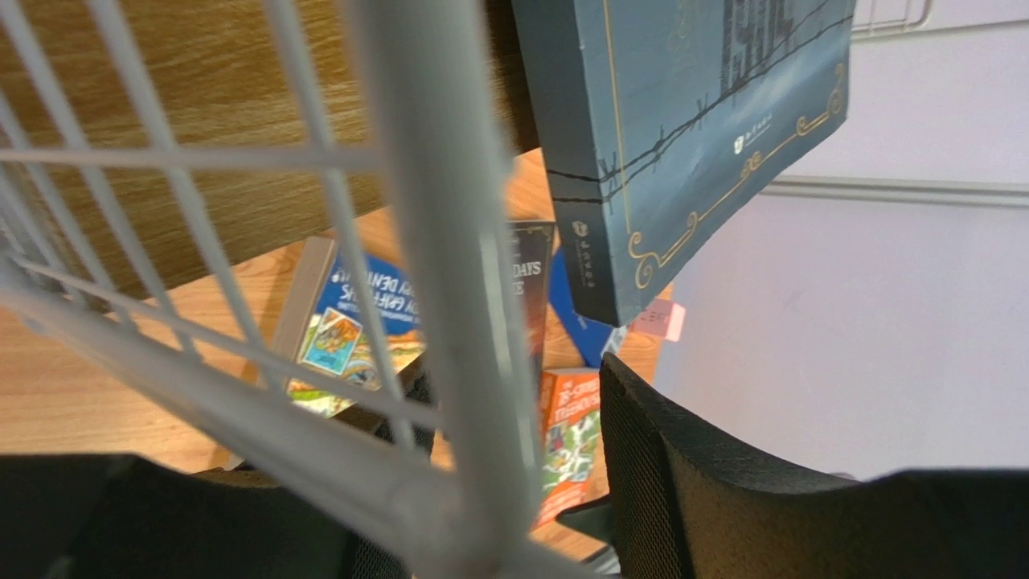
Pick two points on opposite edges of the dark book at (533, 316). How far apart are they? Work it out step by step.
Real size ≈ 18.2 cm
Opposite edges: (533, 220), (533, 376)
Apparent size = 376 - 220 = 156 px
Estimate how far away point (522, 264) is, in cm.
54.5
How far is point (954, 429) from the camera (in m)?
0.762
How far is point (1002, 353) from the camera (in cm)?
74.3
